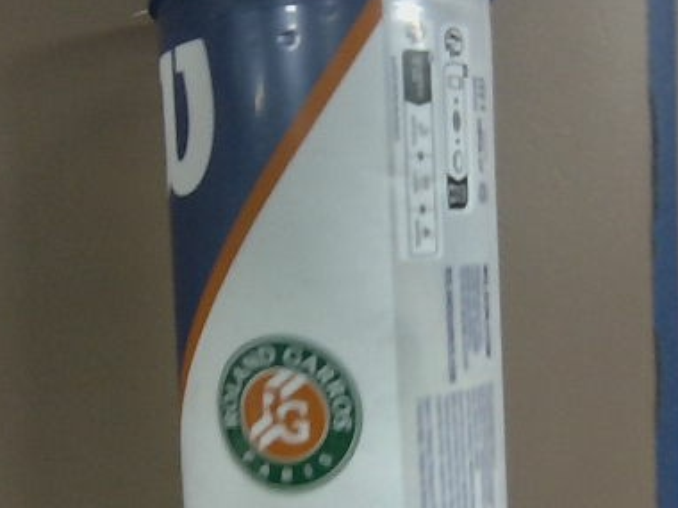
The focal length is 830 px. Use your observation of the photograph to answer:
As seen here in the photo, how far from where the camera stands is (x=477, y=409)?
0.569ft

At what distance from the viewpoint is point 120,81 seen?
0.701 feet

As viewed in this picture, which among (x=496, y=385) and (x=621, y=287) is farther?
(x=621, y=287)

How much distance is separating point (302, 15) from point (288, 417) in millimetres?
74

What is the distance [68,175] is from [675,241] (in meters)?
0.18

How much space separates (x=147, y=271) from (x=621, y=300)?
0.14 m

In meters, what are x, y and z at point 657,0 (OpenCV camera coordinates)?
(0.096, -0.077, 0.257)

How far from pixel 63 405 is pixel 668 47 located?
20.5cm

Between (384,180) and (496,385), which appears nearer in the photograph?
(384,180)

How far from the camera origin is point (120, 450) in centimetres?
21.4

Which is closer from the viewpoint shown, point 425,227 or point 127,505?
point 425,227

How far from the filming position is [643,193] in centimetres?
25.7

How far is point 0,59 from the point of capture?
205 millimetres

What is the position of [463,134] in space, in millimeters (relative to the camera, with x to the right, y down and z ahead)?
(25, -24, 167)

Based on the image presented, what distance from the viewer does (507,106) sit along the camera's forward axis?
24.4cm

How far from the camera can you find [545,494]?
0.816ft

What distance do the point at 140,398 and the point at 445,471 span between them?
8.9 cm

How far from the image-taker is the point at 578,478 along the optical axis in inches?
9.91

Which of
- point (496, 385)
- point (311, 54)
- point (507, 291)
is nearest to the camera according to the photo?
point (311, 54)

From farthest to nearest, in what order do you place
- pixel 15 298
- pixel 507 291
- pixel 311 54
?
pixel 507 291
pixel 15 298
pixel 311 54

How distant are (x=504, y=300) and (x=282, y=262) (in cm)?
11.0

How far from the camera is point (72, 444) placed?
211 millimetres

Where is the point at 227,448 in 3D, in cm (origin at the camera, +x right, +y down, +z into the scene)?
(-2.1, 3.7, 15.7)
